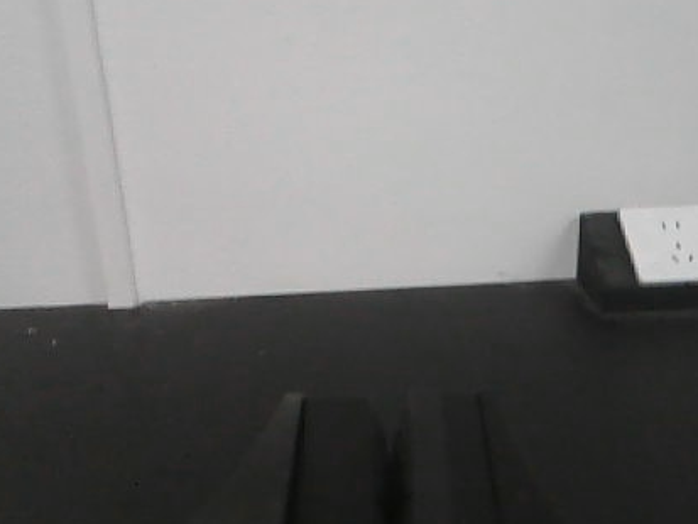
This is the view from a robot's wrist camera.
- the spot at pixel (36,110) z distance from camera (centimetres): 73.7
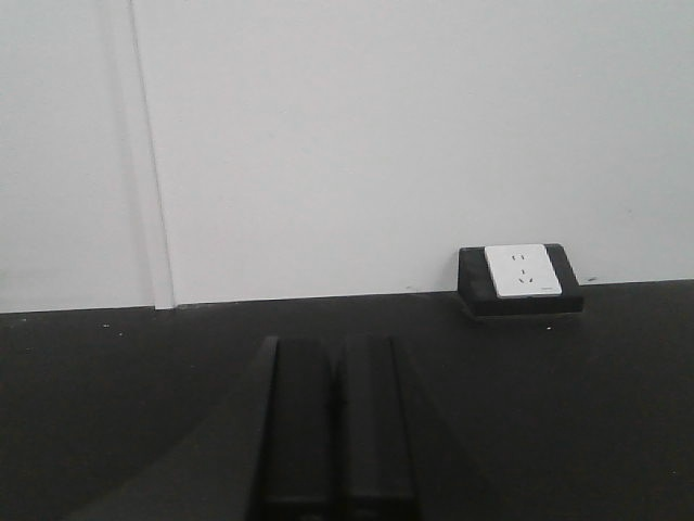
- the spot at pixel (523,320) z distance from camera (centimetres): 69.4
